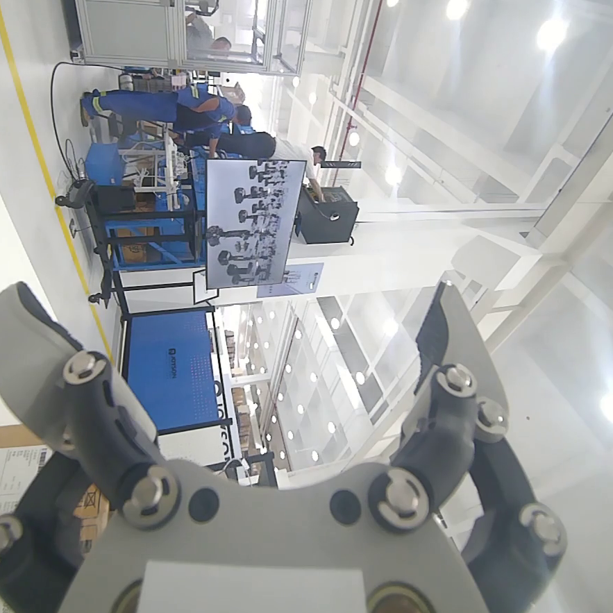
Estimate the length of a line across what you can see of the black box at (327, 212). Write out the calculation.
True size ≈ 70.4 cm
Edge pixels: (327, 187), (328, 242)
Apparent size = √((328 − 327)² + (242 − 187)²) = 55 px
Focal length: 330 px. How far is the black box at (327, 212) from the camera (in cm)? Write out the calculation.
Distance from the camera = focal length × true size ÷ apparent size = 330 × 70.4 ÷ 55 = 422.4 cm
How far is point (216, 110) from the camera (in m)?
3.136
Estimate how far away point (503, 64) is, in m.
4.995
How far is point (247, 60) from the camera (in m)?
3.217
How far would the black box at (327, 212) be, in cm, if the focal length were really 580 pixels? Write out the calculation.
Distance from the camera = focal length × true size ÷ apparent size = 580 × 70.4 ÷ 55 = 742.4 cm
